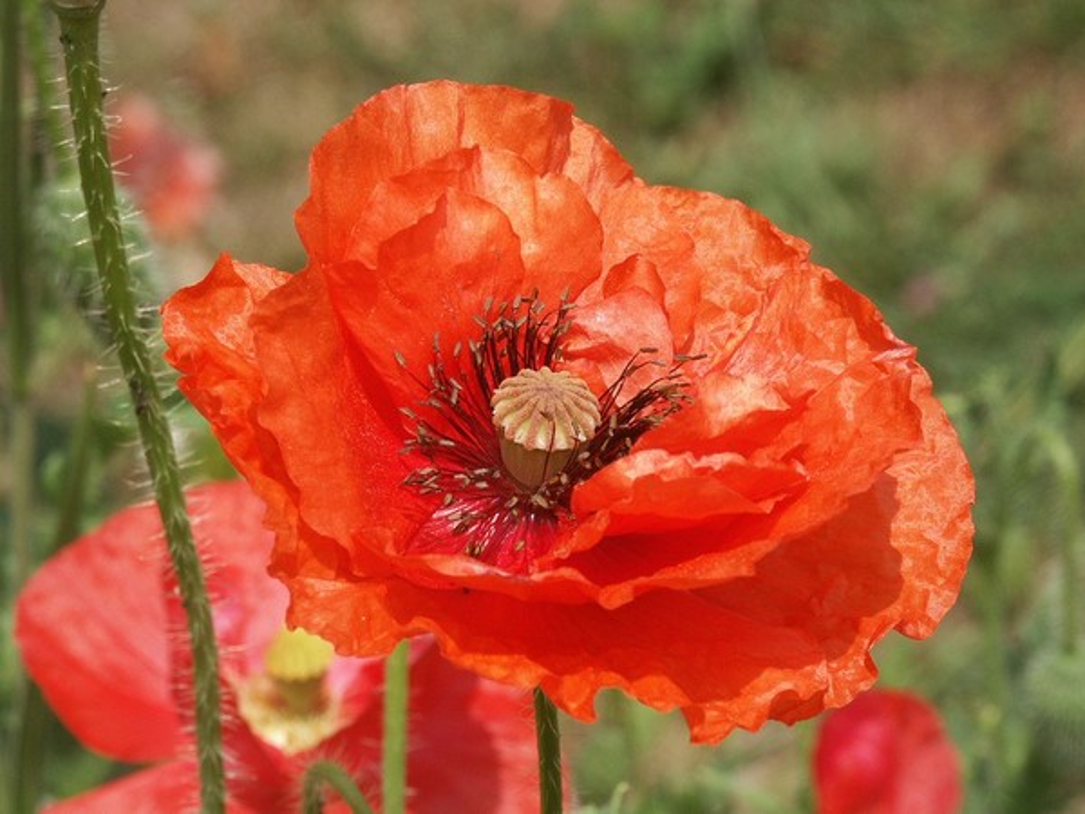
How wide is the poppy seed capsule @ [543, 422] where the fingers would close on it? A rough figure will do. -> approx. 0.01 meters
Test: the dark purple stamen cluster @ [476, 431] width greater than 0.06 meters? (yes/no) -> no
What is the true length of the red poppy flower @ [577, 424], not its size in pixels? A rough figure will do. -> approx. 0.07 meters
